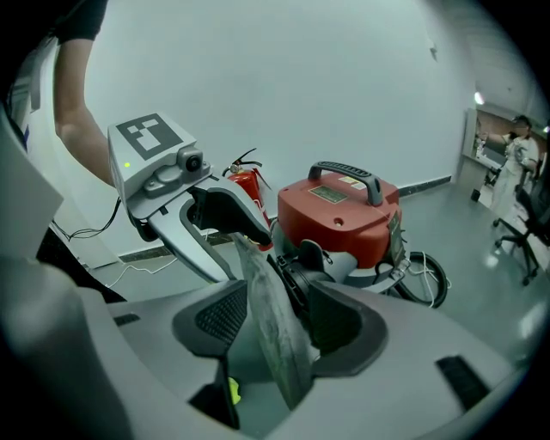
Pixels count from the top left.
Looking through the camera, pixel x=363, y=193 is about 19.0 centimeters away.
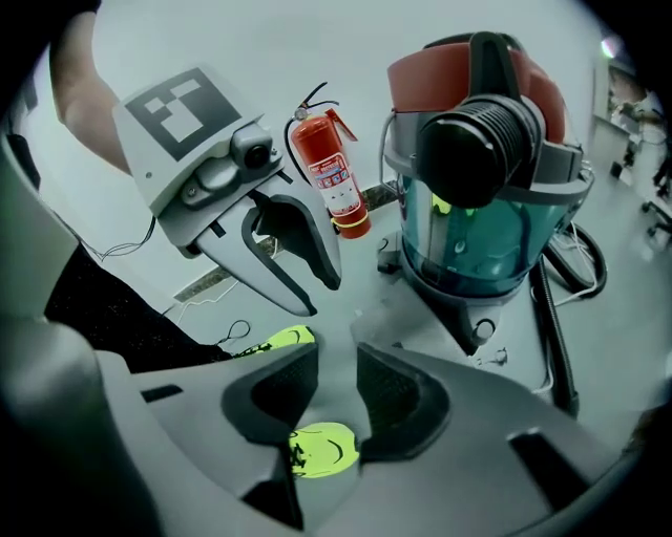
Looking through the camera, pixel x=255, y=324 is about 51.7 centimeters away.
